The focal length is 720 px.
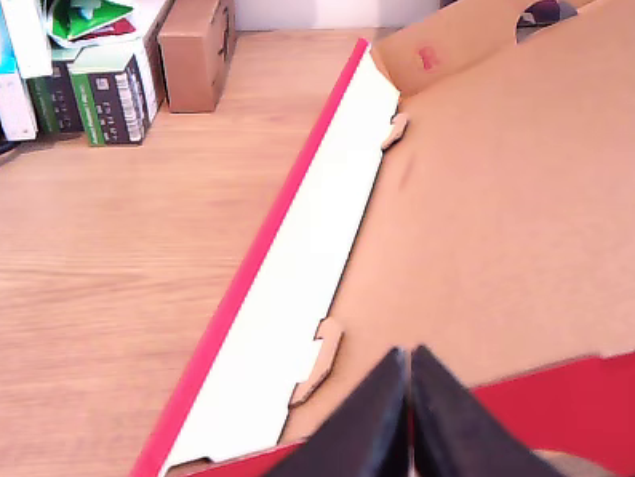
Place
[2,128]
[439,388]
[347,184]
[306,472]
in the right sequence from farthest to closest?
[2,128] > [347,184] > [439,388] > [306,472]

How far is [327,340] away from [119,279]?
0.12m

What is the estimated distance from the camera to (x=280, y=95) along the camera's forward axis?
0.51 m

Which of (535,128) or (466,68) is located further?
(466,68)

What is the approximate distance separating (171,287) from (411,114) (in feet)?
0.60

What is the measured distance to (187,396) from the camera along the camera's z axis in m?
0.24

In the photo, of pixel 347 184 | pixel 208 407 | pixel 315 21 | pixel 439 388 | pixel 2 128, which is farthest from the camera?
pixel 315 21

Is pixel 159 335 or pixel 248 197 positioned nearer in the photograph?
pixel 159 335

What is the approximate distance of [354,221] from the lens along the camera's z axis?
0.35 meters

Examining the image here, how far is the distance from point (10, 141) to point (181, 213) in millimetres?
125

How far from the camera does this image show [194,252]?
1.196 feet

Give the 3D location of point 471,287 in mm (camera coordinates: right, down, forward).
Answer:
(55, 18, 258)

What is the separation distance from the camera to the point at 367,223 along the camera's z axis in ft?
1.16

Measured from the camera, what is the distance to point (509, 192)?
29.2 centimetres

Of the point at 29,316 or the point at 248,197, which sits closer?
the point at 29,316

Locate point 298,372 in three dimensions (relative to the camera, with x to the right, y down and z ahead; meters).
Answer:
(-0.007, 0.050, 0.276)

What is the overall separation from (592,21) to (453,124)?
0.320 ft

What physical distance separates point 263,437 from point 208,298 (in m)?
0.10

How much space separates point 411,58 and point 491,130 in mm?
134

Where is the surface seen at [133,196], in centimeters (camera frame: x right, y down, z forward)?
(-10.0, -2.3, 40.8)

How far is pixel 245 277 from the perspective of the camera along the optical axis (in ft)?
0.94

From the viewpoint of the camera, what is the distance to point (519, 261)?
251 millimetres

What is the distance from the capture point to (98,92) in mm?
433
